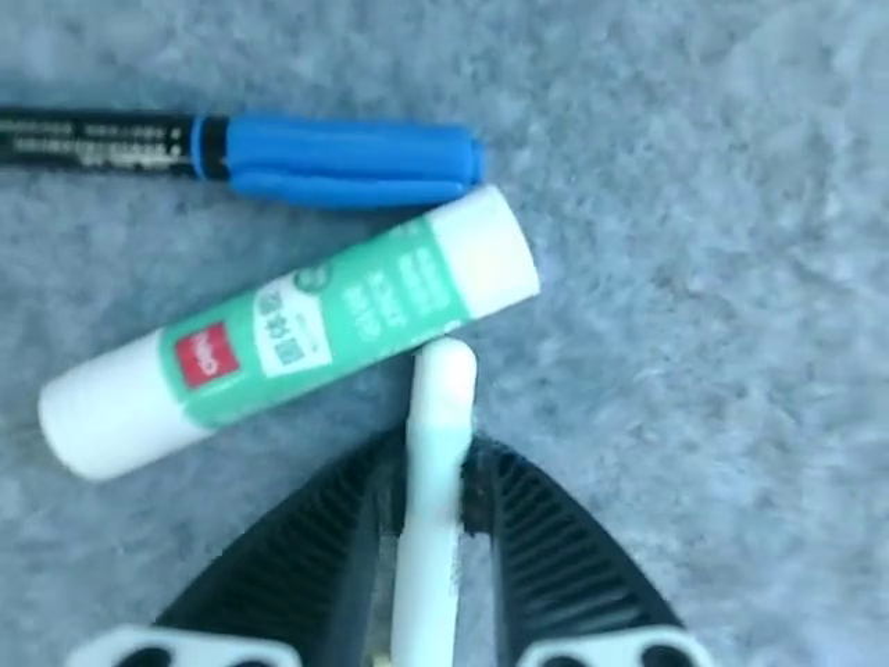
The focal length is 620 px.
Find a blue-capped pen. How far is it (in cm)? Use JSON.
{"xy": [307, 163], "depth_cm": 9.9}
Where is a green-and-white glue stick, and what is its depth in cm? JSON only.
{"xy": [454, 264], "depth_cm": 9.7}
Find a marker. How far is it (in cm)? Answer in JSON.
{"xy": [442, 396], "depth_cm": 11.2}
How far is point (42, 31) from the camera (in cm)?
10.4
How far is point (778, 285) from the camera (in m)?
0.12
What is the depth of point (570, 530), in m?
0.10
